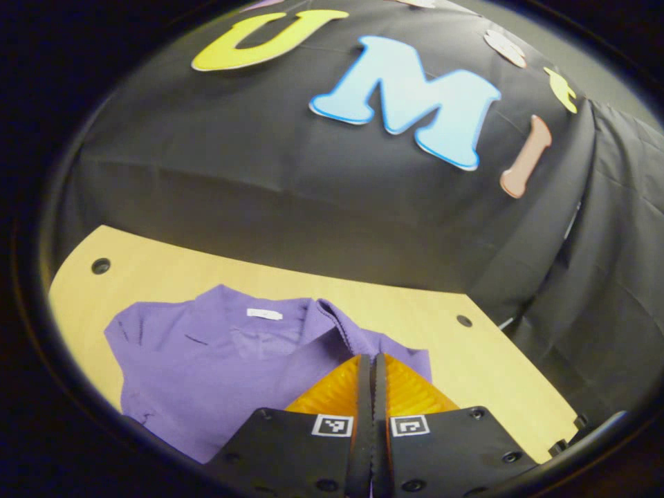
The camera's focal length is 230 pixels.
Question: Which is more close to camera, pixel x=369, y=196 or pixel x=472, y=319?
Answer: pixel x=369, y=196

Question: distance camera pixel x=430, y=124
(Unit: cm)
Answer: 34.5

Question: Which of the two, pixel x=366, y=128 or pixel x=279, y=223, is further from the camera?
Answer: pixel x=279, y=223

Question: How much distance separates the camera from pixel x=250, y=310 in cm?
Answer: 34.6

